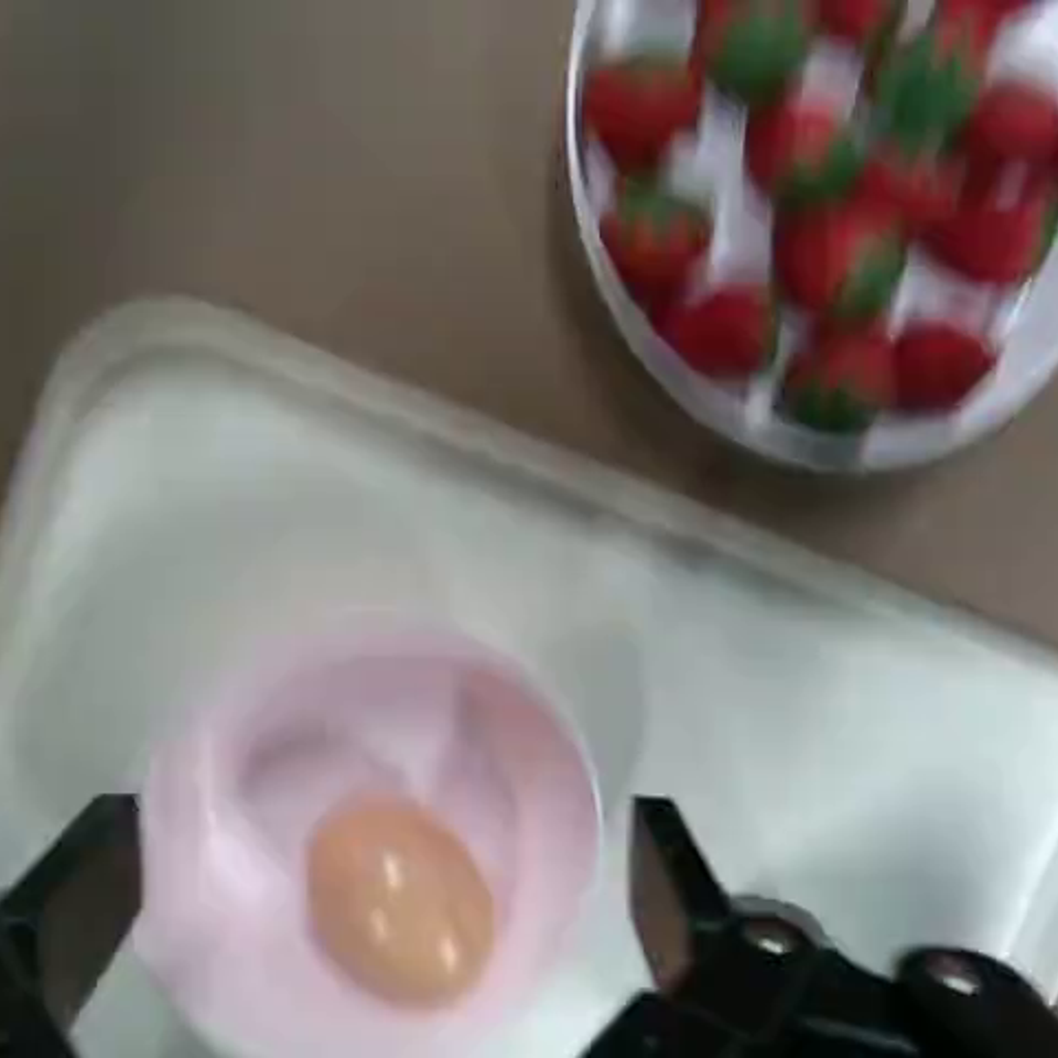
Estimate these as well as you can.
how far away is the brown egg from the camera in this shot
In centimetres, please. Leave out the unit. 22.6
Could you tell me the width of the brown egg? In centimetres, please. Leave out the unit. 5.9
